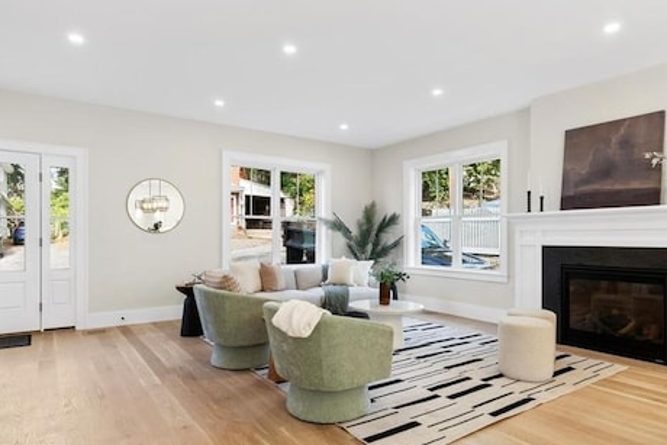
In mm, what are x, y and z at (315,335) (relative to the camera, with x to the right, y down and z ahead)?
(-101, 652, 2475)

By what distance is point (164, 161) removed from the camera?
5.85 metres

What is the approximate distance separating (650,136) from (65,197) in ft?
20.9

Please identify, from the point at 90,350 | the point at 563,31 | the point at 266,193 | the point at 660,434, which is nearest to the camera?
the point at 660,434

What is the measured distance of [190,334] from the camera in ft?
16.2

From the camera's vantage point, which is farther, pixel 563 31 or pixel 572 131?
pixel 572 131

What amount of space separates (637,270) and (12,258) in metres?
6.62

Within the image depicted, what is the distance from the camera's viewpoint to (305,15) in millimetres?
3203

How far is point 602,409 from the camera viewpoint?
2.83 m

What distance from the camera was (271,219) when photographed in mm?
6904

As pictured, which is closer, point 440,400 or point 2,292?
point 440,400

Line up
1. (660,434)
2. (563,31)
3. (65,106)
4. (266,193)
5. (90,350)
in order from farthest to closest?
(266,193)
(65,106)
(90,350)
(563,31)
(660,434)

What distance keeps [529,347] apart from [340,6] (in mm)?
2931

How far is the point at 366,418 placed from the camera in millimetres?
2671

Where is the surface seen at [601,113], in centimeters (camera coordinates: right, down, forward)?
(279, -113, 444)

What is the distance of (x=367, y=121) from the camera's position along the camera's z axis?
600 centimetres

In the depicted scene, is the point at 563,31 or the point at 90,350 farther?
the point at 90,350

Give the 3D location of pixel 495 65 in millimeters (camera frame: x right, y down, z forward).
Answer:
(1539, -1482, 4084)

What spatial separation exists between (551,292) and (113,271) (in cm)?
521

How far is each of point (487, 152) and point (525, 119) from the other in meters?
0.66

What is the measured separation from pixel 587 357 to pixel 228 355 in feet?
11.0

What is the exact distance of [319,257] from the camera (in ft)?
24.0

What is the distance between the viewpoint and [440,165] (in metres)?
6.64
